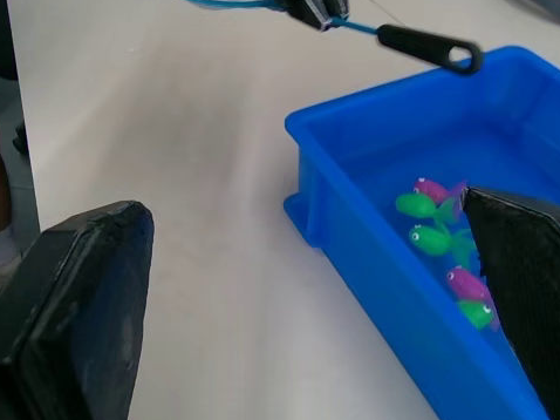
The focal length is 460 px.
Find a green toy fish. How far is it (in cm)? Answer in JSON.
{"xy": [416, 205], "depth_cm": 28.8}
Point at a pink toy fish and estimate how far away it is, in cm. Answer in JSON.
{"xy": [468, 288], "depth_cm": 25.0}
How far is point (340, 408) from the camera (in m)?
0.229
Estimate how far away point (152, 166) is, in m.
0.342
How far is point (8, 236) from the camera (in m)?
0.925
